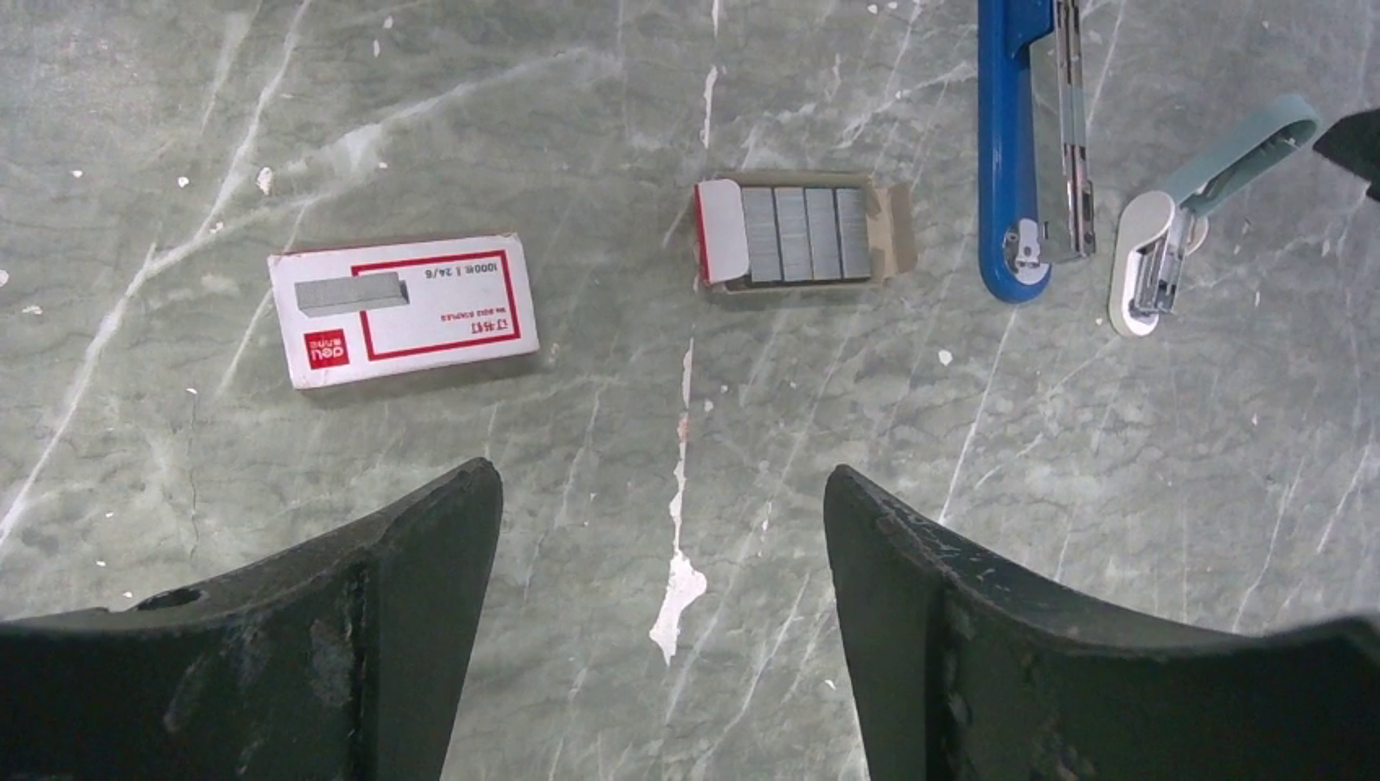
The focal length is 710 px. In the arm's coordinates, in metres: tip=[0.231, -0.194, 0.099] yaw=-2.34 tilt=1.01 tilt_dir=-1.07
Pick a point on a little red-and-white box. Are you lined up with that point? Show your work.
Little red-and-white box: pixel (389, 308)
Where the gripper would land if lowered straight down: (553, 459)
Gap right in the picture ≈ -0.052 m
Gap up in the picture ≈ 0.044 m
Picture right, in the arm's axes = (cos(yaw), sin(yaw)) = (cos(-2.34), sin(-2.34)) = (-0.696, -0.718)
Picture up, in the arm's axes = (-sin(yaw), cos(yaw)) = (0.718, -0.696)
Move = gap right · picture right + gap up · picture up = -0.052 · (-0.696, -0.718) + 0.044 · (0.718, -0.696) = (0.068, 0.007) m
New position = tip + move = (0.231, -0.194) + (0.068, 0.007) = (0.299, -0.187) m
Length of the move = √(0.068² + 0.007²) = 0.068 m
Lined up (within 0.02 m)? 0.068 ≥ 0.02, so no
